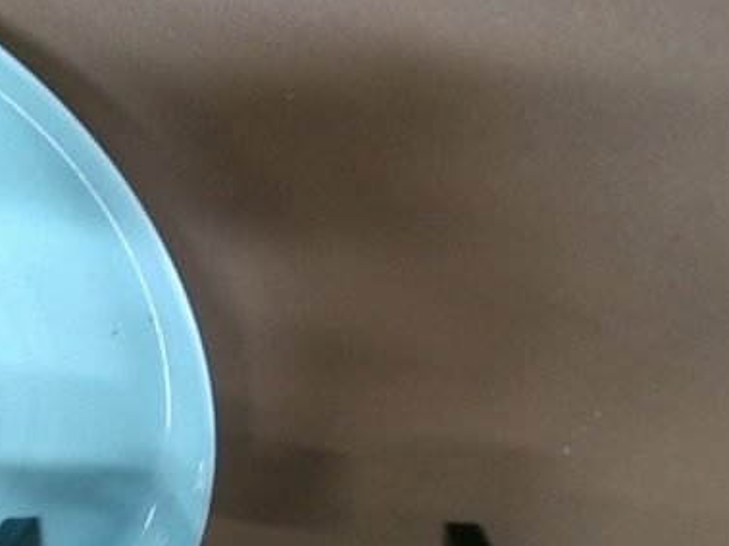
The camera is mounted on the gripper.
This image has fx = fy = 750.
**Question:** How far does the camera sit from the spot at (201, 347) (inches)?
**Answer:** 6.0 inches.

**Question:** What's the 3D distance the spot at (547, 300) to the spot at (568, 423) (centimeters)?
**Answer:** 3.0 centimeters.

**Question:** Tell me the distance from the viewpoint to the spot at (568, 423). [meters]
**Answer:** 0.167 meters.

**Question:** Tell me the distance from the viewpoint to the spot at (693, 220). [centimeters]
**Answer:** 15.3 centimeters.

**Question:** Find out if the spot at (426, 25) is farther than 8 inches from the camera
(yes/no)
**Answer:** No.

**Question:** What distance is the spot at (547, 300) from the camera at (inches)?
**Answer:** 6.2 inches.

